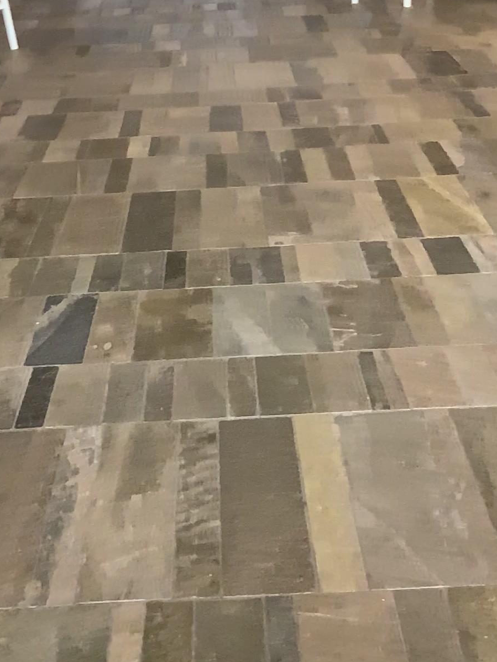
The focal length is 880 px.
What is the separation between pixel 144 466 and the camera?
223 centimetres

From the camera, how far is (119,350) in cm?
269

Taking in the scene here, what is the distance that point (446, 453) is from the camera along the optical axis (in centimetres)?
223

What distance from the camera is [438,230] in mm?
3343

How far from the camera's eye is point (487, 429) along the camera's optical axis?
2.31 meters

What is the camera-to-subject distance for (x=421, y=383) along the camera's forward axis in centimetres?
249

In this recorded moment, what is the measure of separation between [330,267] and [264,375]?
2.34 ft

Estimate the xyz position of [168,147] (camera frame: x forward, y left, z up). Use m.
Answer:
(4.24, 0.39, 0.90)

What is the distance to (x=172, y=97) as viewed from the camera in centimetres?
491

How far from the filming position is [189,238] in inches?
132

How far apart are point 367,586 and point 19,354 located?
4.38ft

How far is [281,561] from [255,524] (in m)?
0.13

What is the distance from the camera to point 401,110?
4585mm

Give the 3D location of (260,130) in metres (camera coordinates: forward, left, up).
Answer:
(4.39, -0.06, 1.01)

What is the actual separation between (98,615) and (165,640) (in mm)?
153

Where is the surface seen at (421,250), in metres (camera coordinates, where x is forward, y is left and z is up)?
(3.20, -0.63, 0.29)
